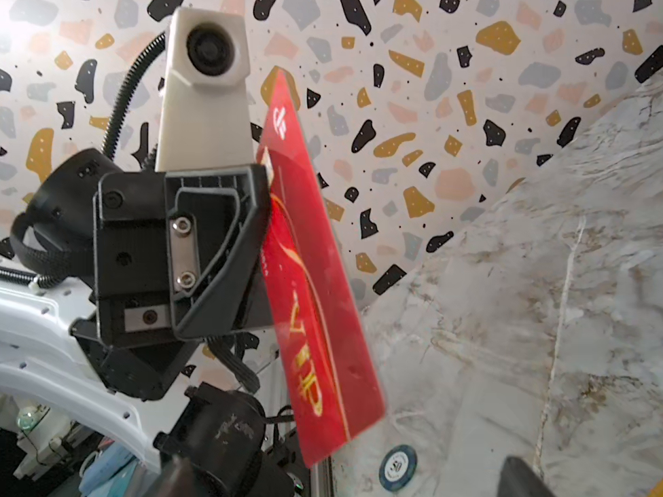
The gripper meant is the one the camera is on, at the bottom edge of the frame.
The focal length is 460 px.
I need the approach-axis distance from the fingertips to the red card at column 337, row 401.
14 millimetres
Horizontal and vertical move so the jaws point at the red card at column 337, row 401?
left 0 millimetres, up 6 millimetres
